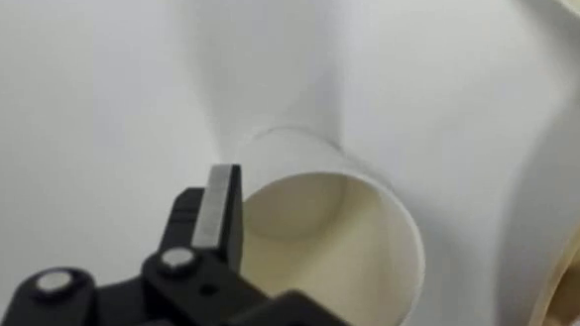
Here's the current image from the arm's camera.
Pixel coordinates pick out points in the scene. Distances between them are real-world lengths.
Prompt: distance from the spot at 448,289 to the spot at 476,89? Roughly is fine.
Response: Approximately 10 cm

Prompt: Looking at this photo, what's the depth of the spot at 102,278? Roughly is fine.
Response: Approximately 35 cm

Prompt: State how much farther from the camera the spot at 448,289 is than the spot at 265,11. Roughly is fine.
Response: Approximately 6 cm

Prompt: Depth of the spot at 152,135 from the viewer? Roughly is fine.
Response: Approximately 33 cm

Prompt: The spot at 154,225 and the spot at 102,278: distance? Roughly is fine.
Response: Approximately 4 cm

